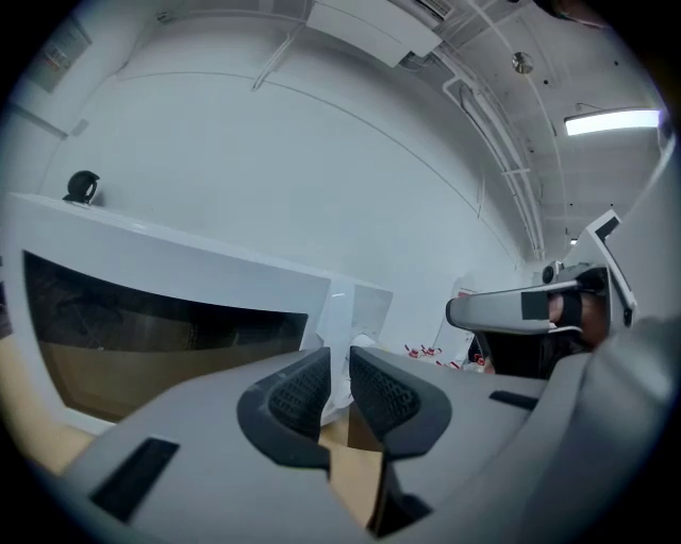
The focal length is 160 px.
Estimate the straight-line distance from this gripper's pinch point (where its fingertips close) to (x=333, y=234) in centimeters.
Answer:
102.6

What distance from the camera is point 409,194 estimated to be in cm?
127.9

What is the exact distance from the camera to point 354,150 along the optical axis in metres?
1.070

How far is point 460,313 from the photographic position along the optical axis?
11.1 cm

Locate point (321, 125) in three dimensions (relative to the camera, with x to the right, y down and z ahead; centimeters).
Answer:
(-14.3, -106.7, 95.9)

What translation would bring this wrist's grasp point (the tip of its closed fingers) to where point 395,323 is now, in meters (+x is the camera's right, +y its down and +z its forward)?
(0.478, 0.437, 1.257)

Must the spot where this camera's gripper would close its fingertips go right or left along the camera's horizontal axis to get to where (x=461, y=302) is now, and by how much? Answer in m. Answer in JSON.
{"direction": "right", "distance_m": 0.090}

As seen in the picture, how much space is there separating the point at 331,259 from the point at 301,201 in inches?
17.31

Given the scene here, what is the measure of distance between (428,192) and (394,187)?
1.388 ft

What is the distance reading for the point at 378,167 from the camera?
115.0cm

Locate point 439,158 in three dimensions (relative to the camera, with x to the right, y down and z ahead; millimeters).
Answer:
(1073, -1203, 1388)

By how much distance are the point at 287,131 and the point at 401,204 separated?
1.043 m

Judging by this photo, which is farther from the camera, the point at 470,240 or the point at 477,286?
the point at 470,240

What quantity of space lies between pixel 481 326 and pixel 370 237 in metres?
1.138

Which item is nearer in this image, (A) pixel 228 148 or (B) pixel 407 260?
(A) pixel 228 148

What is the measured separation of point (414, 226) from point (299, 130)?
1198mm

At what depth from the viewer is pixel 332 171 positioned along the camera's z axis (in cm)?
103.6

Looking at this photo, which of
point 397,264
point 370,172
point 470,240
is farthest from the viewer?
point 470,240

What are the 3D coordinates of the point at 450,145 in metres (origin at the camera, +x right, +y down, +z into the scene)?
(1.331, -1.516, 1.445)

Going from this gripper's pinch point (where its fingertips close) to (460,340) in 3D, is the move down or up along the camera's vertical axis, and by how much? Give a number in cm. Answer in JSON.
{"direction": "down", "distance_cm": 68.0}

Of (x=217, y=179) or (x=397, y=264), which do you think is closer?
(x=217, y=179)

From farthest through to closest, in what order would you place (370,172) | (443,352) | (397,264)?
1. (443,352)
2. (397,264)
3. (370,172)

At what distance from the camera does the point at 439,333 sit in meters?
1.574

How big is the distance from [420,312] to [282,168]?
1.694m

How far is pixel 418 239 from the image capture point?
1359 millimetres

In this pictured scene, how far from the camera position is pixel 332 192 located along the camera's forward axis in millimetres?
1054

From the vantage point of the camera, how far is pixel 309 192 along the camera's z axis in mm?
1002
